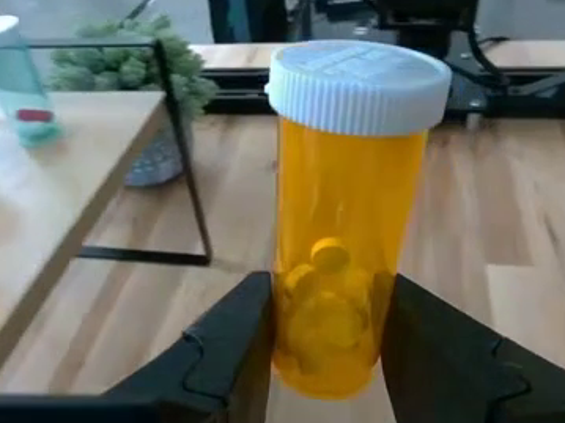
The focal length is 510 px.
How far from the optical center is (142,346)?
13.62 inches

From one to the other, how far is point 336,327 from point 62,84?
36.6 cm

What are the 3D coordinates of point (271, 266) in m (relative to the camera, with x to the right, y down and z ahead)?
(-0.008, 0.042, 0.389)

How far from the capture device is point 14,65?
0.830 feet

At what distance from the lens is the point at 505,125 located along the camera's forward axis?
49.9cm

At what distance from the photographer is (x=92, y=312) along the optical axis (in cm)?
37.4

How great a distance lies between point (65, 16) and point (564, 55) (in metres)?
3.39

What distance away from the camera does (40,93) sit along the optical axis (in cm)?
26.8

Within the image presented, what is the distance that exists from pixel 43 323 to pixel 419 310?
352mm

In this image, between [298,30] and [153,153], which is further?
[298,30]

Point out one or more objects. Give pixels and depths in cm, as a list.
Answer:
- orange bottle (339,228): 8.2 cm

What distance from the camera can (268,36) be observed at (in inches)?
78.07

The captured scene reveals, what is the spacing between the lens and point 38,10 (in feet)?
11.28

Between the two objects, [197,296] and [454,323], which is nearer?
[454,323]

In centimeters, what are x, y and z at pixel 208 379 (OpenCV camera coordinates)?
(-0.9, 2.0, 6.2)

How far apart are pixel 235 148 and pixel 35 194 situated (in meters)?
0.29

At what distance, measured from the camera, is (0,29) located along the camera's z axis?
24.6 cm

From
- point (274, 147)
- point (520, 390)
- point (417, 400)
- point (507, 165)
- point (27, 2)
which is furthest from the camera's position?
point (27, 2)
